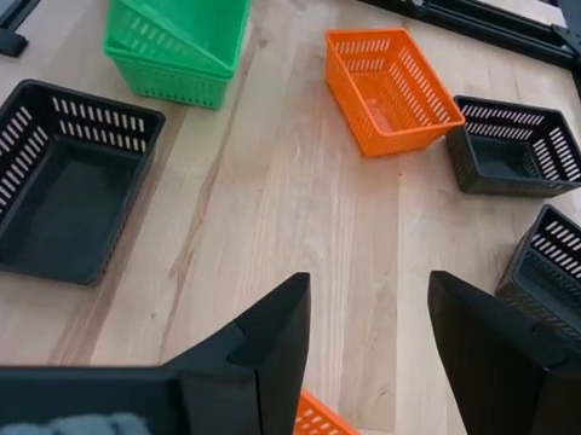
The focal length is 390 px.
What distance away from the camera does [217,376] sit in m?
0.04

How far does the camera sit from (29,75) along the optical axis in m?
0.40

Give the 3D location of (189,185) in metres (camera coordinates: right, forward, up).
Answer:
(-0.092, 0.373, 0.030)

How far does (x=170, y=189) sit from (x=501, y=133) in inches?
15.42

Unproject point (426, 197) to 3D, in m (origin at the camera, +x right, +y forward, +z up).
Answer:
(0.148, 0.412, 0.022)

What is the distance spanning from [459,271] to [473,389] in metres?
0.33

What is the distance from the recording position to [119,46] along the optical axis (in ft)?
1.16

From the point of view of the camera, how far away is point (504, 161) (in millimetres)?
462

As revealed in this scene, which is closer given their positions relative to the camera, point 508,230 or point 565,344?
point 565,344

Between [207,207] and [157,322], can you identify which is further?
[207,207]

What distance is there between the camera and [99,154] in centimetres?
37.2

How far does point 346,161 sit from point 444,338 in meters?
0.34

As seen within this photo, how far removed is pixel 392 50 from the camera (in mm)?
468

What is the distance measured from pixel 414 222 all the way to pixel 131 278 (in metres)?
0.27

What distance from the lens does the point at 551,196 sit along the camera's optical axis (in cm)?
43.0

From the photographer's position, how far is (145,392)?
37 mm

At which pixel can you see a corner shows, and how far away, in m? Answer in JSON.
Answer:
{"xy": [323, 416], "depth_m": 0.256}

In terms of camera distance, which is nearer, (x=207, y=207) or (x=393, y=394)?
(x=393, y=394)
